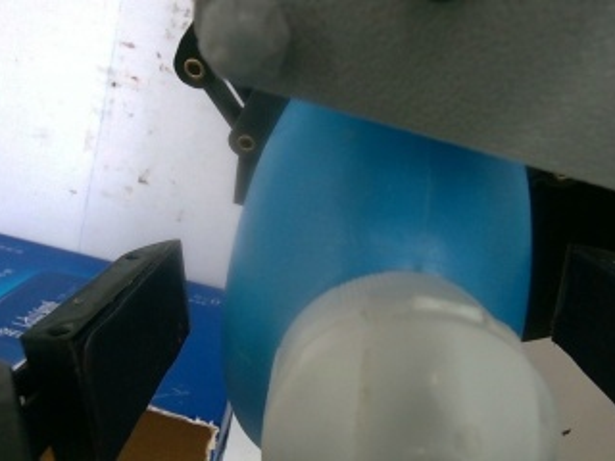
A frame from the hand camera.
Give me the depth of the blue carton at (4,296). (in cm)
27.3 cm.
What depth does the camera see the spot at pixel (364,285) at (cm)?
7.5 cm.
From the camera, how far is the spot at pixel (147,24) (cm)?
32.0 cm.
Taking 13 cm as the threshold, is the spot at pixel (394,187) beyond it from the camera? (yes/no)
No.
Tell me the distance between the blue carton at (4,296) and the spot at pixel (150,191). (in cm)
12.5 cm.
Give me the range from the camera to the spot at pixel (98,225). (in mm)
359 mm.
